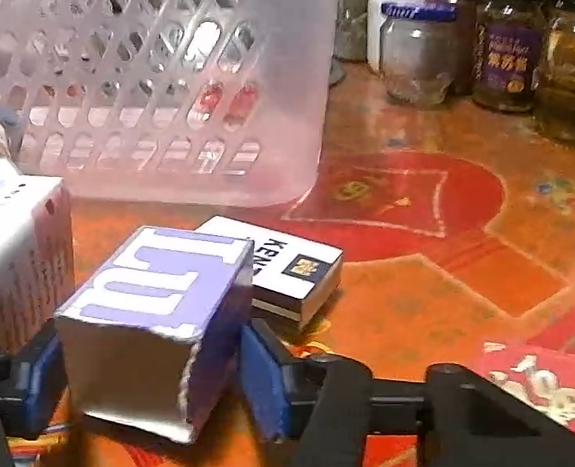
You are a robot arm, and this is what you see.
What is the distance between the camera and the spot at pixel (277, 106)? 0.25 metres
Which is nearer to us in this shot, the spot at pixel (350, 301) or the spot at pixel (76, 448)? The spot at pixel (76, 448)
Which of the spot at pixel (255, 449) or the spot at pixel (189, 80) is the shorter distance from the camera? The spot at pixel (255, 449)
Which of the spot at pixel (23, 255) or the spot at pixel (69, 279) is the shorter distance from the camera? The spot at pixel (23, 255)
